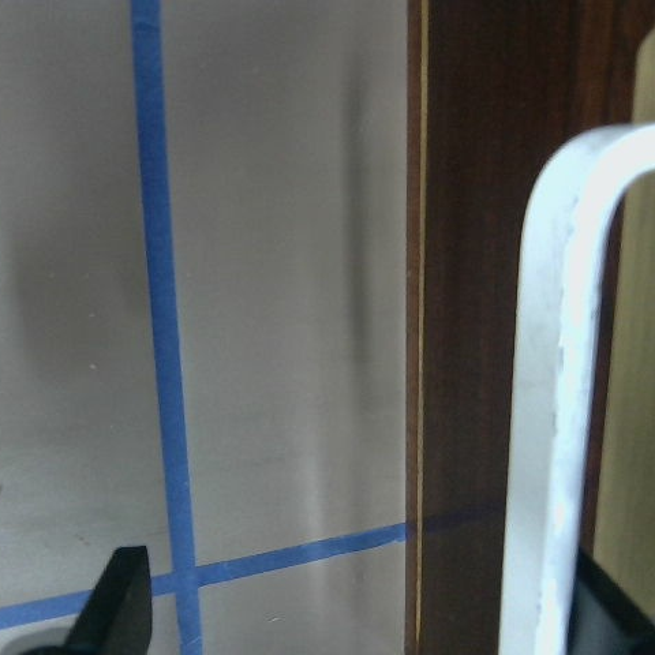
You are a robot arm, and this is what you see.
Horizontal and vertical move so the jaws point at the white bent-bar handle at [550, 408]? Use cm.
4 cm to the right, 4 cm up.
